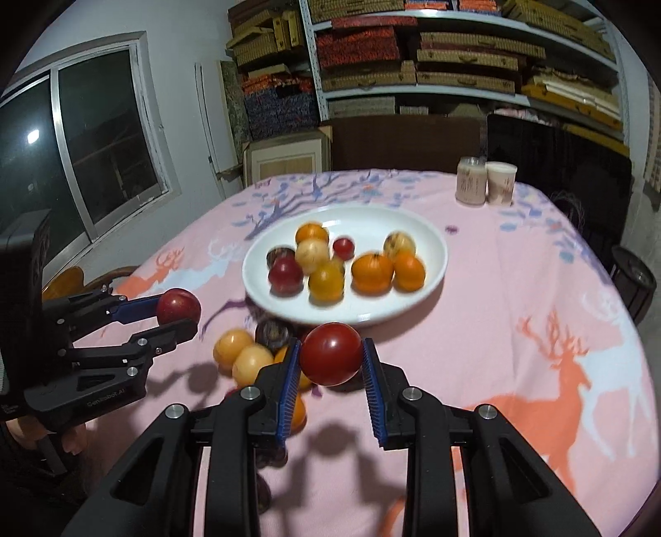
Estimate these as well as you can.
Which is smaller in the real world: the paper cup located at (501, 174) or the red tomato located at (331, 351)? red tomato
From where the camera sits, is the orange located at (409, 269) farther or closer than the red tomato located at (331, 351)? farther
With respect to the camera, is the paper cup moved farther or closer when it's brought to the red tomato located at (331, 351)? closer
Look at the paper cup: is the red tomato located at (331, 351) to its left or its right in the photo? left
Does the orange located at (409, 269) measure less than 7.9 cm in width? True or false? True.
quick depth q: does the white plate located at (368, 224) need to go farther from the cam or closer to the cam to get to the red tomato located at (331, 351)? closer
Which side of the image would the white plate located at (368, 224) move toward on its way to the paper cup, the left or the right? right
